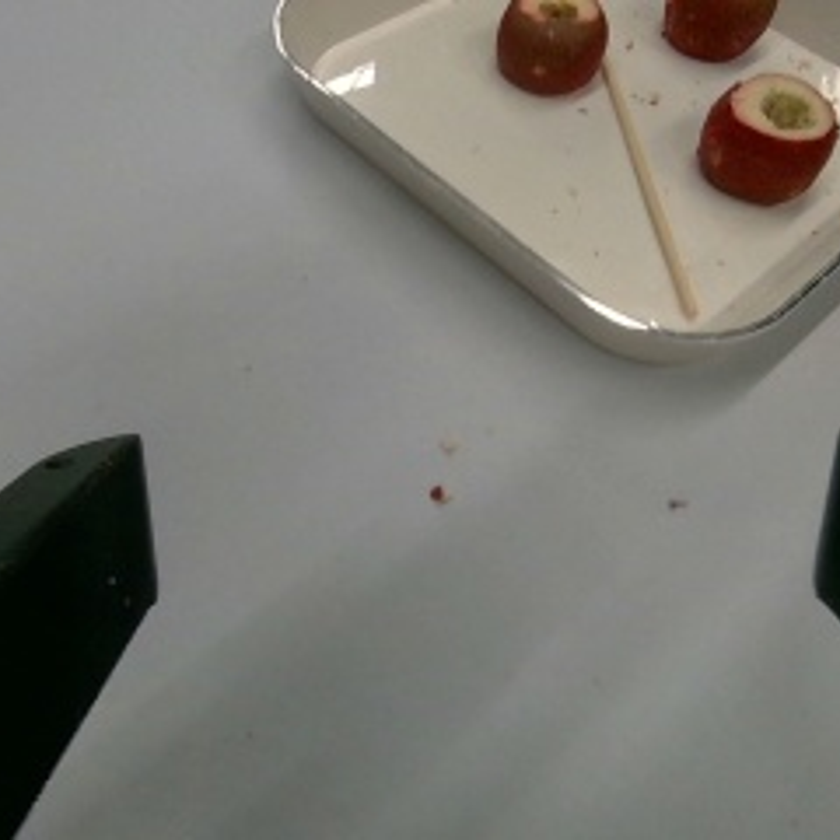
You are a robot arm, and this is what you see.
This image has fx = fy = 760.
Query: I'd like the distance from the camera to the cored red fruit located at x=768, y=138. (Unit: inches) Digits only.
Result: 6.9
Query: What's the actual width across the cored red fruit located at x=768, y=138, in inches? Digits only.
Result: 1.2
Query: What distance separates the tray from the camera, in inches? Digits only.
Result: 7.7
